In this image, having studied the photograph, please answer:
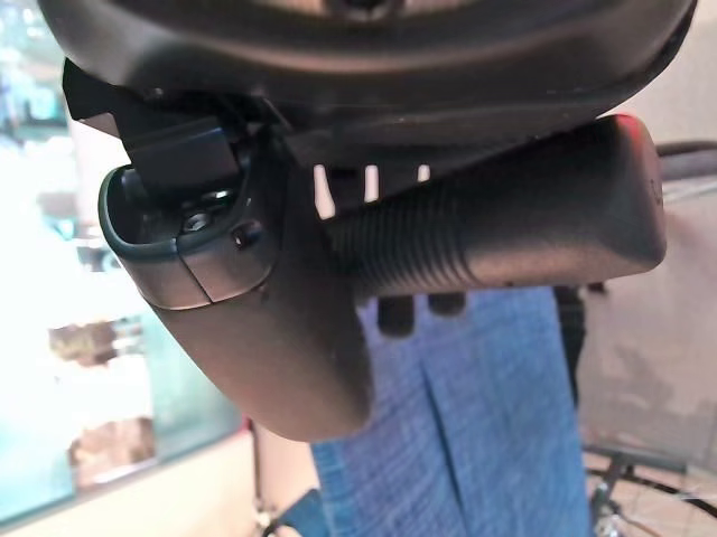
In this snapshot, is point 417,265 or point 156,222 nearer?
point 156,222

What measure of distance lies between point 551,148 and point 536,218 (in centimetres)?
1.5

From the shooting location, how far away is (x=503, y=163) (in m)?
0.07

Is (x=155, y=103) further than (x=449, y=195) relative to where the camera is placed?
No

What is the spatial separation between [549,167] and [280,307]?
0.204 feet

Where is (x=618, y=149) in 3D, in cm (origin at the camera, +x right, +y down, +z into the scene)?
(5.0, -2.5, 6.5)

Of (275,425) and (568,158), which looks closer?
(568,158)

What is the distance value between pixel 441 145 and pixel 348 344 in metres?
0.05

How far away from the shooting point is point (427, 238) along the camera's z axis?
91mm

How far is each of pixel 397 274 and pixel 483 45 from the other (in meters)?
0.06

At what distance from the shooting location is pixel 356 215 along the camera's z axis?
0.09 metres

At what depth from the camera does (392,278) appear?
0.309 feet

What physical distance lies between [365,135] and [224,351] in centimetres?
5.4

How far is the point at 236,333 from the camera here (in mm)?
71

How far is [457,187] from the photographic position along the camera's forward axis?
8.1cm

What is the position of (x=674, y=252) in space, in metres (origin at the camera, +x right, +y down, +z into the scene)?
(0.510, -0.043, 0.546)

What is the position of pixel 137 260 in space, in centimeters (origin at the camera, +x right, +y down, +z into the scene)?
(-3.8, -0.3, 5.8)

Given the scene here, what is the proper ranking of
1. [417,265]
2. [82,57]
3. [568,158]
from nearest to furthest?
[82,57] → [568,158] → [417,265]

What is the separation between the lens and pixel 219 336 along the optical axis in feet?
0.23

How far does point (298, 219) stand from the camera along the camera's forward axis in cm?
6.9

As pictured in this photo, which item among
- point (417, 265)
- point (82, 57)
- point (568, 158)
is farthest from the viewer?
point (417, 265)

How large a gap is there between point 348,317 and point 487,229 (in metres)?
0.04

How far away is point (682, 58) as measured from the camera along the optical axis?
1.627ft
